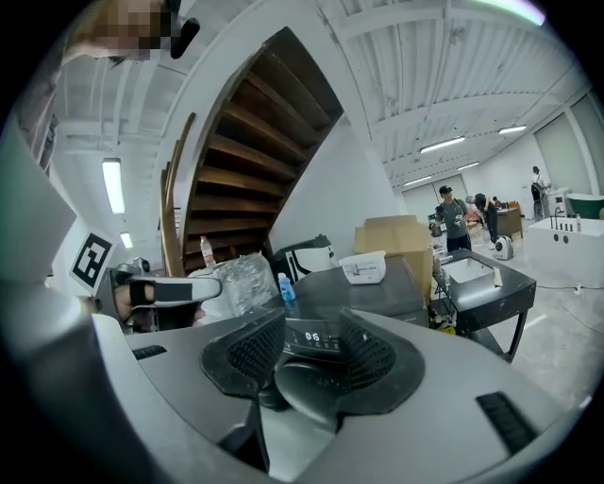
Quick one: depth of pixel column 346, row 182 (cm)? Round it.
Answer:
Roughly 164cm from the viewpoint.
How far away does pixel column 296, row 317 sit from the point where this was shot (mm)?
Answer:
Approximately 382mm.
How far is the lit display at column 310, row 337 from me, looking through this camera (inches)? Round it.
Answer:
Roughly 14in.
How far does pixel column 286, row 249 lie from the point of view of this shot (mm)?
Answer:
Maybe 1472mm.
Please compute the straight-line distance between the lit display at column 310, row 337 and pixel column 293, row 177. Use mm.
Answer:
1761mm or so.
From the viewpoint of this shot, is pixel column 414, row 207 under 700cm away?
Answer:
yes
